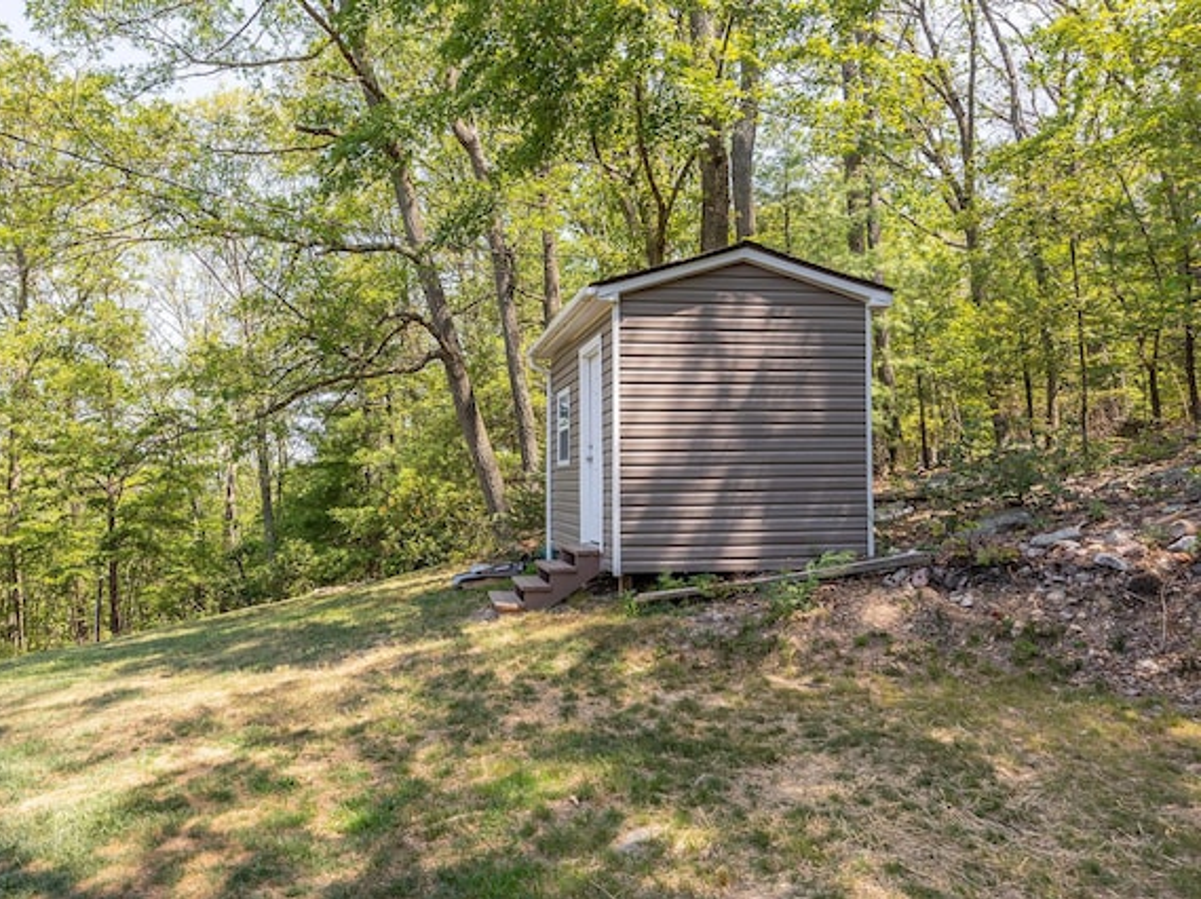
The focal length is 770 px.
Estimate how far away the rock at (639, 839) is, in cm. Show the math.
Opposite edges: (614, 851), (661, 827)
Actual size ≈ 22.3 cm
Size in pixels = √((661 - 614)² + (851 - 827)²) = 53 px
Depth = focal length · actual size / size in pixels = 770 · 22.3 / 53 = 324.0 cm
